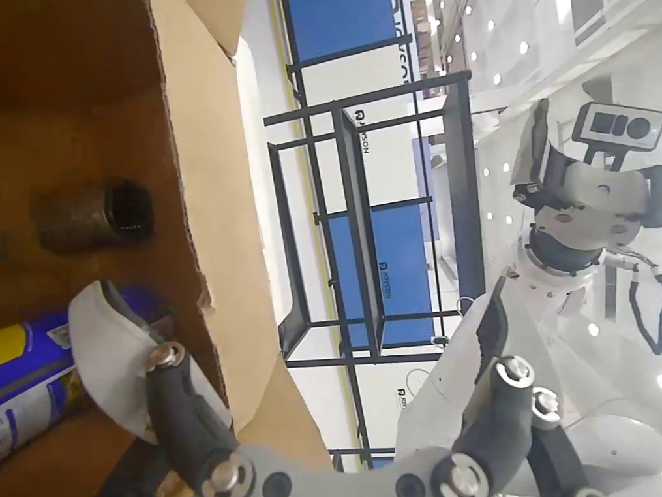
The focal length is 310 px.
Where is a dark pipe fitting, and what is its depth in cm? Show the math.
Position in the image: (96, 220)
Opposite edges: (37, 232), (153, 205)
Size in pixels = sqrt((153 - 37)^2 + (232 - 205)^2) = 119 px
Actual size: about 7.6 cm
Depth = focal length * actual size / size in pixels = 310 * 7.6 / 119 = 19.8 cm
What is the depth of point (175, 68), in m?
0.12
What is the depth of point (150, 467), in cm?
8.3
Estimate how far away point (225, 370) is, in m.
0.13
